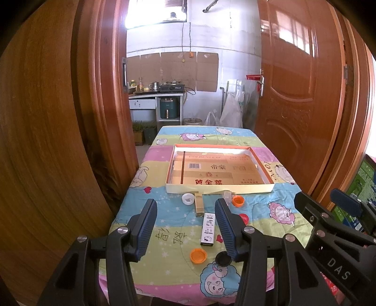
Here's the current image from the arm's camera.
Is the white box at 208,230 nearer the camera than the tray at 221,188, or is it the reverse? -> the white box
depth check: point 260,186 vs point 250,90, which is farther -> point 250,90
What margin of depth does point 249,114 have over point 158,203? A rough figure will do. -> 1306 millimeters
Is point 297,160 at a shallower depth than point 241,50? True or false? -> true
